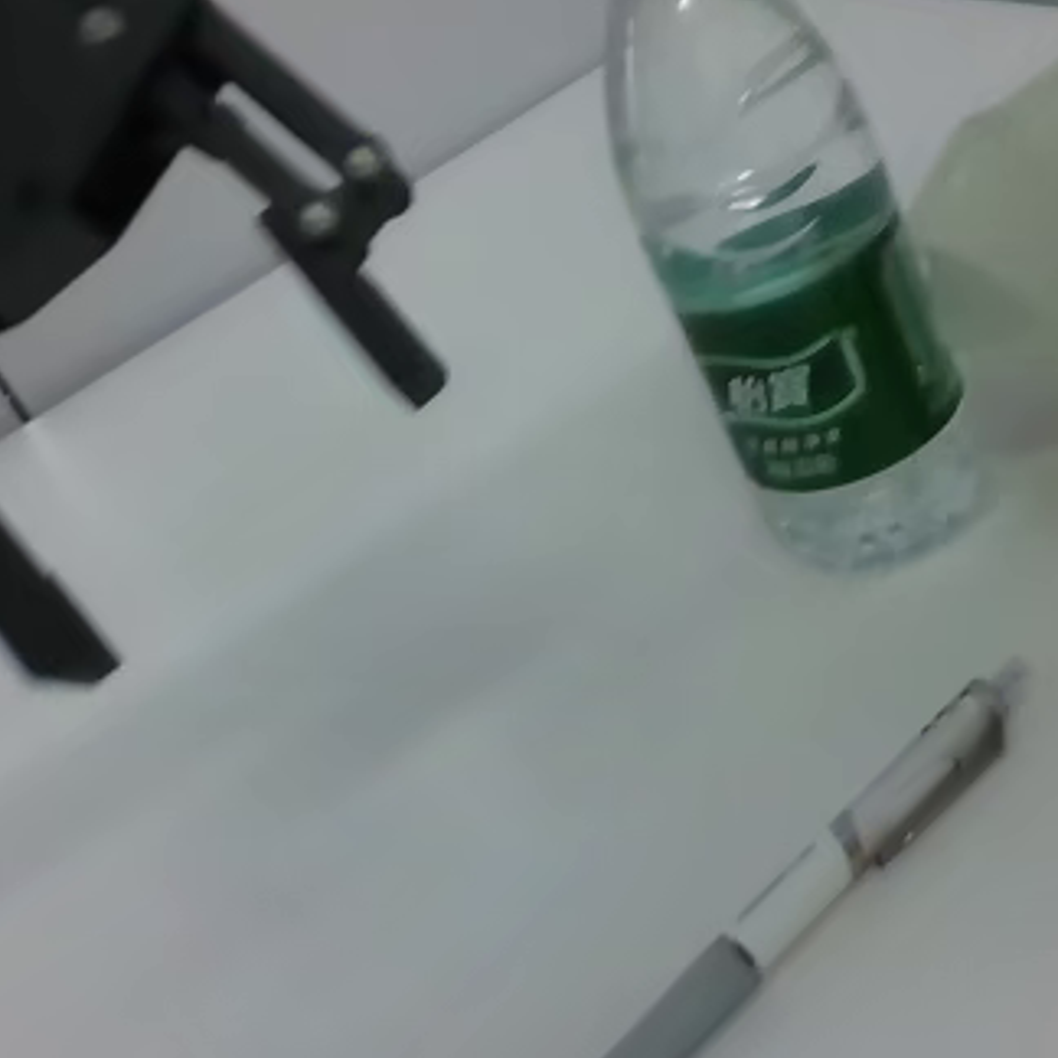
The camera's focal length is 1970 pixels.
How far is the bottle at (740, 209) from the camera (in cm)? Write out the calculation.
Actual size ≈ 5.6 cm
Edges: (648, 247), (878, 155)
Size in the image = sqrt((878 - 648)^2 + (247 - 155)^2) = 248 px
Depth = focal length * actual size / size in the image = 1970 * 5.6 / 248 = 44.5 cm
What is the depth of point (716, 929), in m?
0.418
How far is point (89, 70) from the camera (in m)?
0.336
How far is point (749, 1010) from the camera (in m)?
0.396
